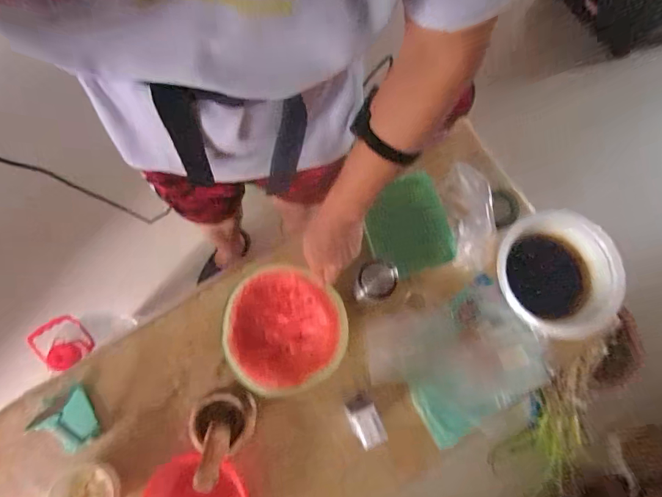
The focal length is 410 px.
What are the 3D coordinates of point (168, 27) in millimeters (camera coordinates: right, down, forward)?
(-112, -152, 278)

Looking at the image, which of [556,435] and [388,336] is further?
[556,435]

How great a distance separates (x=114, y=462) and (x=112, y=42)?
72.2cm

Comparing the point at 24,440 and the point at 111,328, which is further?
the point at 111,328

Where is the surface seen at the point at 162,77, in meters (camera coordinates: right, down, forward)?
(-0.133, -0.136, 0.322)

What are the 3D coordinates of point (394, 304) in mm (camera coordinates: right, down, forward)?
(122, 109, 781)

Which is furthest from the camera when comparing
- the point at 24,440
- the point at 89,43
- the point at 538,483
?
the point at 538,483

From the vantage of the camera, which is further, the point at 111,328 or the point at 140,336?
the point at 111,328

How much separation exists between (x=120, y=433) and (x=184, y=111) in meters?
0.64

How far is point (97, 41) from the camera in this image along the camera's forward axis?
28.3 cm

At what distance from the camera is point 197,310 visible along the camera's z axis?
2.699 ft

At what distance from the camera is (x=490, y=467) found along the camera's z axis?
1225mm

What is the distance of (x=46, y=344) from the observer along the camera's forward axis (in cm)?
90.0

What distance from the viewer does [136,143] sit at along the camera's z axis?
1.806 ft

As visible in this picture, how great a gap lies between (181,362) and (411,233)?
1.700 ft

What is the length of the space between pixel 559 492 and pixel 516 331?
0.65 m

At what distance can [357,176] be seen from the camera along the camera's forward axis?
55.0 cm

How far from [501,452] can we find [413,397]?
658mm

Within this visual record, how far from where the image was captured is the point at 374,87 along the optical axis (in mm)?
476

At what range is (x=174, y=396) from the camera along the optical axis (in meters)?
0.77

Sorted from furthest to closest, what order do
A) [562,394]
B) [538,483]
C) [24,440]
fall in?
[538,483]
[562,394]
[24,440]

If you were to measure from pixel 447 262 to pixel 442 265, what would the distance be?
0.039ft

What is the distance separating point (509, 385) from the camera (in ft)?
2.55
